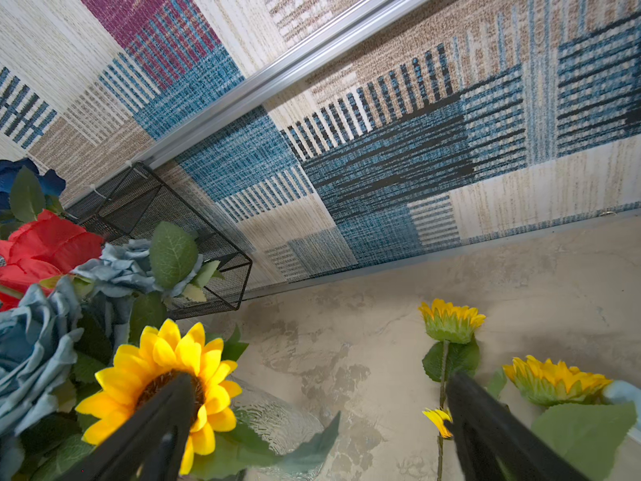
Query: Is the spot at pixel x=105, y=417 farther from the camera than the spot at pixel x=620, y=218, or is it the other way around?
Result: spot at pixel x=620, y=218
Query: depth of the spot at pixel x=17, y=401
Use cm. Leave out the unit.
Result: 16.8
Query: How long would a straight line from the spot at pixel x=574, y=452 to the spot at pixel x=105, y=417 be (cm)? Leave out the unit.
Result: 39.1
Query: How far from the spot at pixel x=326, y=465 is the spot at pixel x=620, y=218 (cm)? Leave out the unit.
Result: 53.4
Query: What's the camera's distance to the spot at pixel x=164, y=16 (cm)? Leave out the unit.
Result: 34.8
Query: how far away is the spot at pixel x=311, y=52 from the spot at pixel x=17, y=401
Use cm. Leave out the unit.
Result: 39.7
